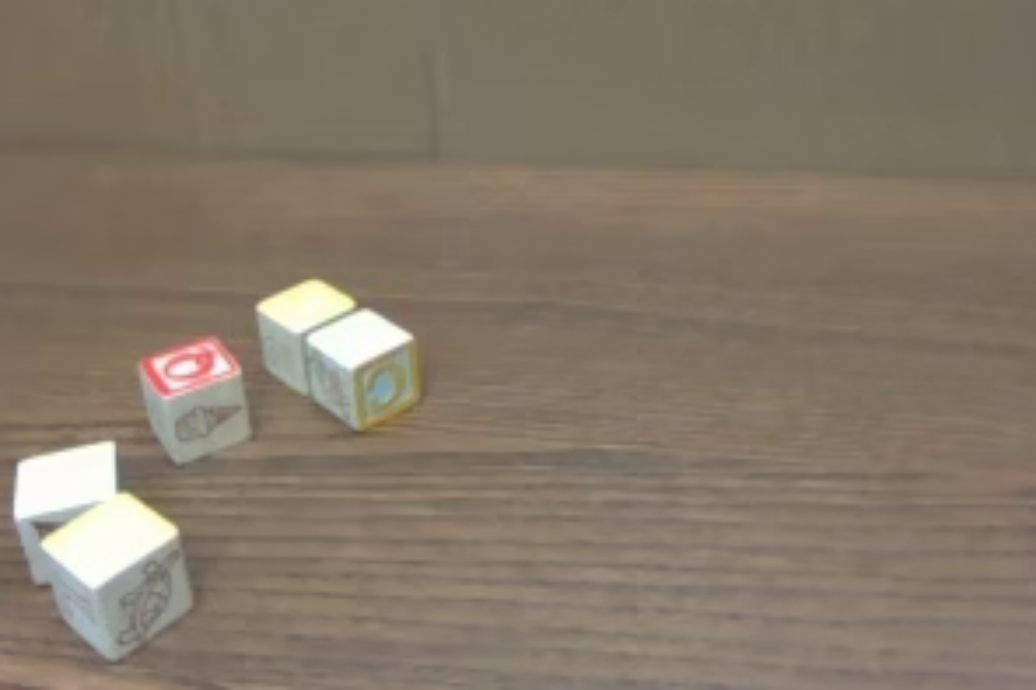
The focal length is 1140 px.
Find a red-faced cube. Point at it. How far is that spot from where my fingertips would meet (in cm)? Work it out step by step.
Where the fingertips would meet: at (512, 647), depth ~ 9.5 cm
Red-faced cube: at (194, 376), depth ~ 40.7 cm
Forward = object depth - fingertip depth = 40.7 - 9.5 = 31.2 cm
Right of the fingertips ~ -11.5 cm
Down from the fingertips ~ 1.8 cm
Total distance = sqrt(forward**2 + right**2 + down**2) = sqrt(31.2**2 + (-11.5)**2 + 1.8**2) = 33.3 cm
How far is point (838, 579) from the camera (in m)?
0.35
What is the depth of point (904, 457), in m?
0.40
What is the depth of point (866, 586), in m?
0.34
